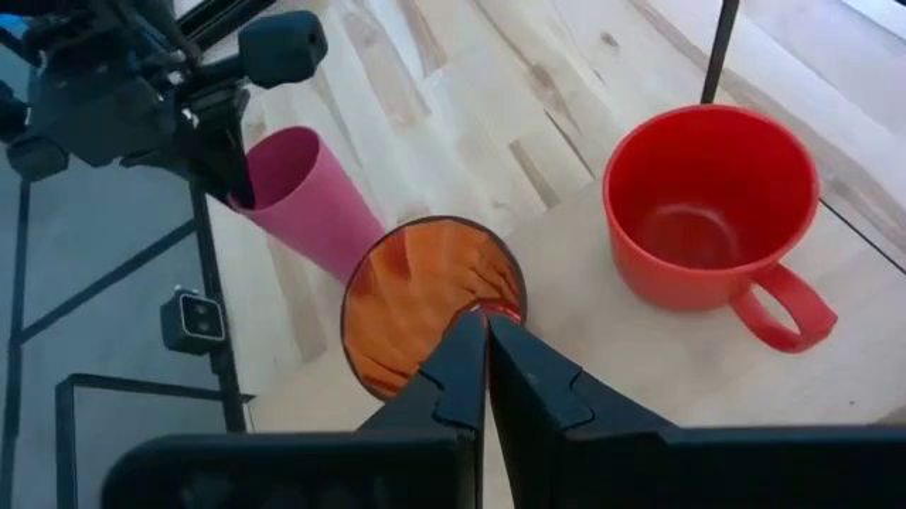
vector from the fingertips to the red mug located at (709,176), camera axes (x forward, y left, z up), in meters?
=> (0.146, -0.134, 0.061)
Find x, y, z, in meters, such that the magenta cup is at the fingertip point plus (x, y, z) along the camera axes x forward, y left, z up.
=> (0.211, 0.105, 0.047)
